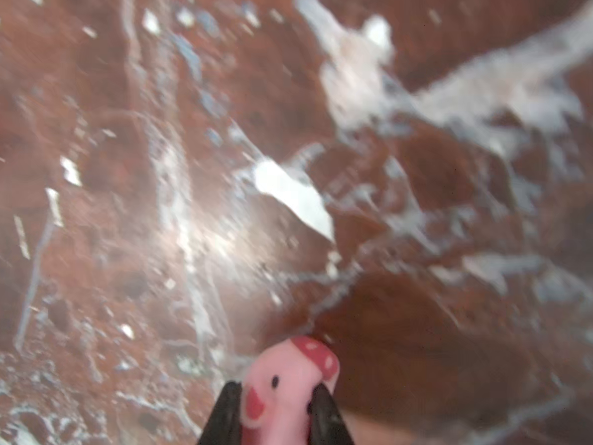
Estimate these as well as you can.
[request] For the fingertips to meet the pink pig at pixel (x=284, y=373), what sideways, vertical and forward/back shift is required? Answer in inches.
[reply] right: 0.2 inches; up: 0.4 inches; back: 0.1 inches
